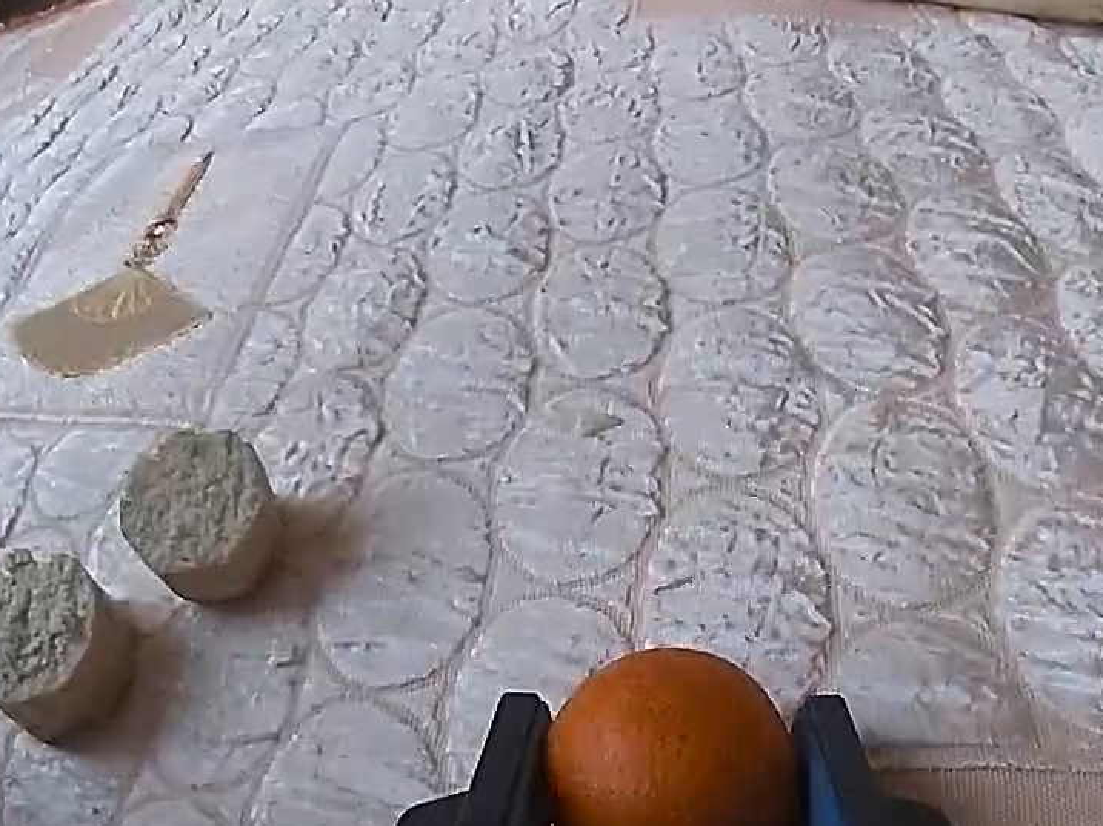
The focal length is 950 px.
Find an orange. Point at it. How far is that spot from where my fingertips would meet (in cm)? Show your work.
Where the fingertips would meet: pixel (659, 747), depth ≈ 12.9 cm
Orange: pixel (668, 769), depth ≈ 10.0 cm
Ahead = object depth - fingertip depth = 10.0 - 12.9 = -2.9 cm
Right of the fingertips ≈ 0.1 cm
Down from the fingertips ≈ -0.6 cm
Straight-line distance = √(ahead² + right² + down²) = √((-2.9)² + 0.1² + (-0.6)²) = 3.0 cm
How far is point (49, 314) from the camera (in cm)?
22.8
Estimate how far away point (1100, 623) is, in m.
0.134
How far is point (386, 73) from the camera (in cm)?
29.5
